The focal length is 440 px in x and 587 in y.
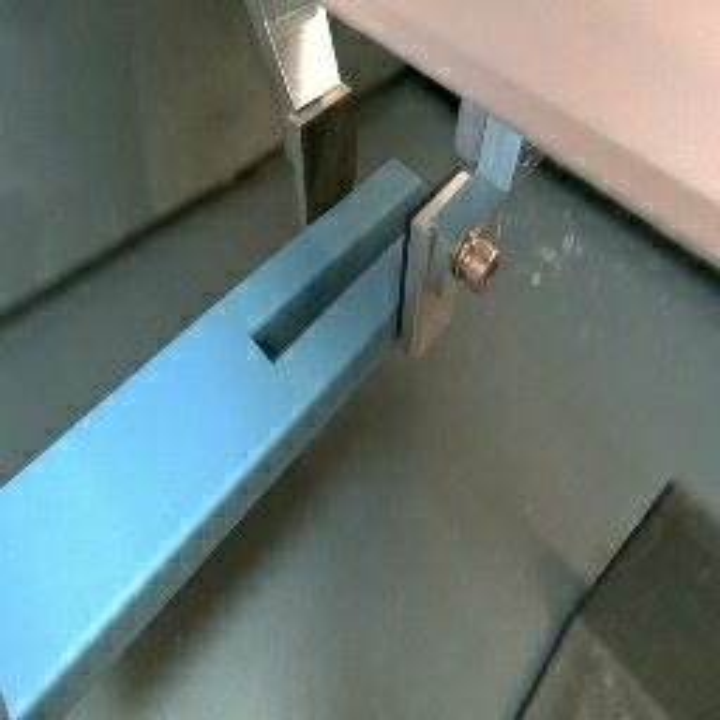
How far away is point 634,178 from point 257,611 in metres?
0.129

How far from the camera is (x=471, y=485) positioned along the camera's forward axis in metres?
0.158

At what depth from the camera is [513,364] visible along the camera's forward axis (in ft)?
0.602

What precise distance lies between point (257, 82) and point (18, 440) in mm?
164

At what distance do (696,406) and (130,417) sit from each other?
0.678ft

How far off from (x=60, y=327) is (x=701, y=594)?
0.772ft

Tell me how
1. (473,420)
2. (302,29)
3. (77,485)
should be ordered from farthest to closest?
(473,420)
(302,29)
(77,485)

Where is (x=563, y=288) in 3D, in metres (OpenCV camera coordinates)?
(0.099, -0.025, 0.204)

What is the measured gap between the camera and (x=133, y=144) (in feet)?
0.654

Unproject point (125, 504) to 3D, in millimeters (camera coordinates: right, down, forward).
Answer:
(-53, 26, 103)

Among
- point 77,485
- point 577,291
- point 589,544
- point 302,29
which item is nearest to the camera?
point 77,485

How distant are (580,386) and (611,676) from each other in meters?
0.083

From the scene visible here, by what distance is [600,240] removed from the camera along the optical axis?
0.725 feet

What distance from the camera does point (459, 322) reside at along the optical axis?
193mm

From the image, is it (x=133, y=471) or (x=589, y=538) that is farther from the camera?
(x=589, y=538)

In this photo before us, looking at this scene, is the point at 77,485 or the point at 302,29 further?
the point at 302,29

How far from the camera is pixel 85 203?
191mm

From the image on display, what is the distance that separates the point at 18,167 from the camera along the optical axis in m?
0.178

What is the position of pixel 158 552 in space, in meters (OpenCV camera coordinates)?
(-0.044, 0.033, 0.099)

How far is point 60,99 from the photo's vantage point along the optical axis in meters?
0.184

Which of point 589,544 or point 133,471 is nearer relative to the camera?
point 133,471

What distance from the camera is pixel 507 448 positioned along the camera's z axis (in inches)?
6.50

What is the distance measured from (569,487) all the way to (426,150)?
0.161m
